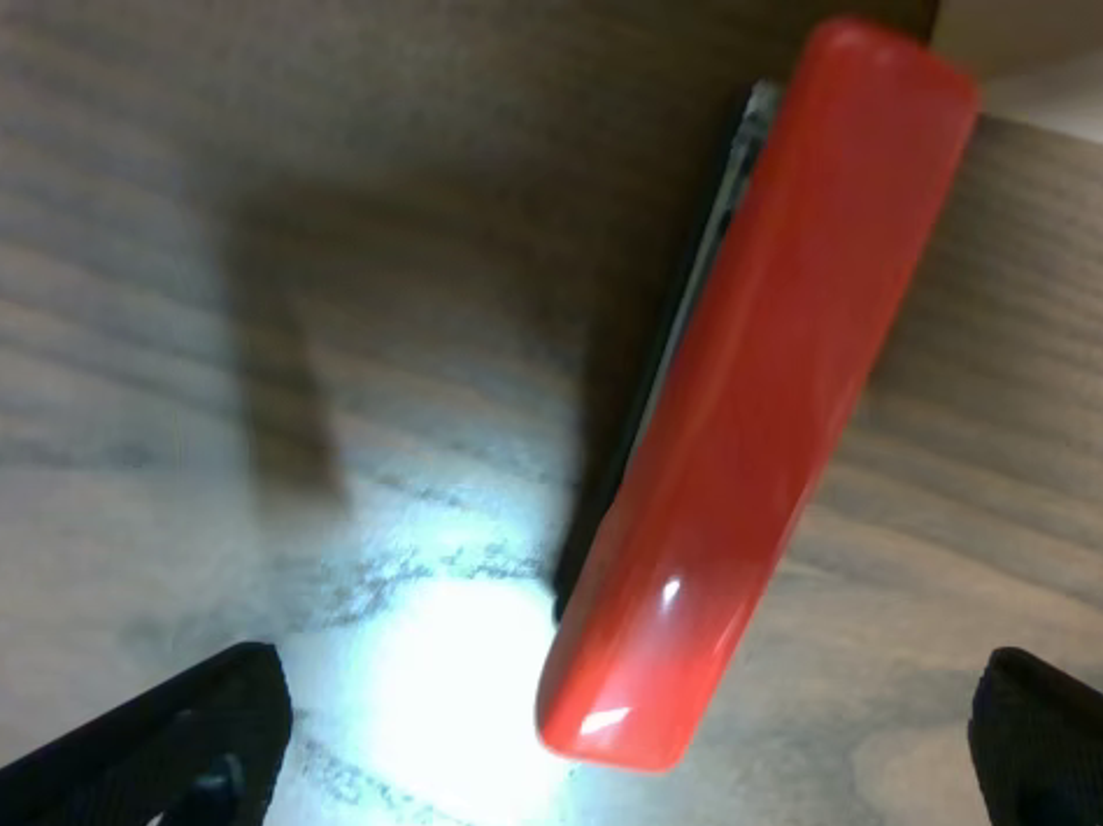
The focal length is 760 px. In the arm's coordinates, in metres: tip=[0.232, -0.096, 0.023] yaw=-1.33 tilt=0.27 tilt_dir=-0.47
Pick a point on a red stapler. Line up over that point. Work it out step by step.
Red stapler: pixel (843, 152)
Spot straight below the gripper: (611, 666)
Error right in the picture ≈ 0.022 m
Error up in the picture ≈ 0.065 m
Picture right, in the arm's axes = (cos(yaw), sin(yaw)) = (cos(-1.33), sin(-1.33)) = (0.238, -0.971)
Picture up, in the arm's axes = (-sin(yaw), cos(yaw)) = (0.971, 0.238)
Move = error right * picture right + error up * picture up = 0.022 * (0.238, -0.971) + 0.065 * (0.971, 0.238) = (0.068, -0.006) m
New position = tip + move = (0.232, -0.096) + (0.068, -0.006) = (0.300, -0.102) m
Length of the move = sqrt(0.068^2 + (-0.006)^2) = 0.068 m
Already lined up (within 0.02 m)? 0.068 >= 0.02, so no
